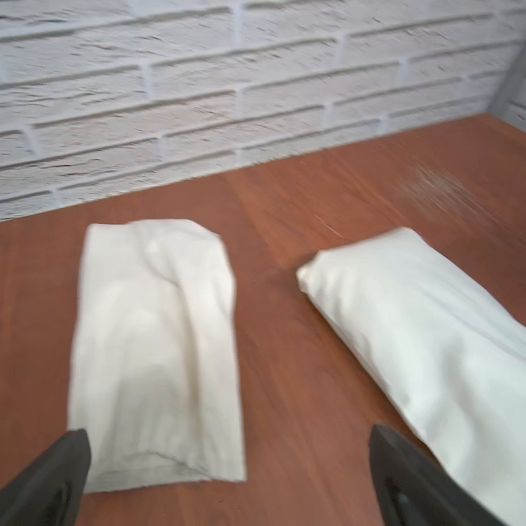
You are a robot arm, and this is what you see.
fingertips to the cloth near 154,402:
6.4 in
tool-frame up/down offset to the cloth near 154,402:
down 4.2 in
